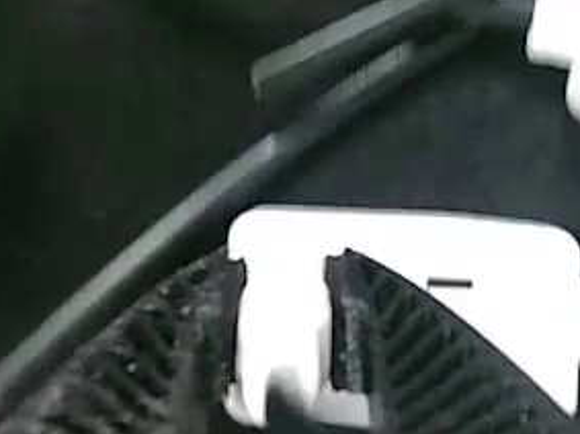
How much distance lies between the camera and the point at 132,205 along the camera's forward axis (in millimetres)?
145

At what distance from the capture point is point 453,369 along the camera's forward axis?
0.342ft

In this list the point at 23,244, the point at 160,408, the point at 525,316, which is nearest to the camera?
the point at 160,408

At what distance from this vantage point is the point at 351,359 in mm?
117

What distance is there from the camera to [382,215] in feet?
0.448

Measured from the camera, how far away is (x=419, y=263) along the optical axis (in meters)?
0.131

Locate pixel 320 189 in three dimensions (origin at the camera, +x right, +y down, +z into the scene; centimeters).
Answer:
(0.5, -0.4, 14.1)

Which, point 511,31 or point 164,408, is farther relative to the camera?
point 511,31

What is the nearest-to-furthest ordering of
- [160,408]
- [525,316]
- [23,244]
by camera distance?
[160,408]
[525,316]
[23,244]

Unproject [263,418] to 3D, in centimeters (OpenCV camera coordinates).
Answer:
(-0.3, 2.6, 12.2)

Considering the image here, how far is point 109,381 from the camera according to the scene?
0.345ft

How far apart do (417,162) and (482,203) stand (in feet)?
0.038

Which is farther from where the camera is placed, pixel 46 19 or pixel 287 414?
pixel 46 19

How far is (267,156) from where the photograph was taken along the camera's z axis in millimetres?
140

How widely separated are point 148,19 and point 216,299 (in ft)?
0.158

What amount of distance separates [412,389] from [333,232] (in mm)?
36

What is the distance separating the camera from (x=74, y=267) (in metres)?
0.148

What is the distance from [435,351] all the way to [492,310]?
23 mm

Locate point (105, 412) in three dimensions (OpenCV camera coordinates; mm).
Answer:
(-19, 20, 101)

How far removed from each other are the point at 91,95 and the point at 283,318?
4.9 centimetres

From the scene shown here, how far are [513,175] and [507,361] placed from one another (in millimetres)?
41

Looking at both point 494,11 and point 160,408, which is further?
point 494,11

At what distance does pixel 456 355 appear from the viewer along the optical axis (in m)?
0.106
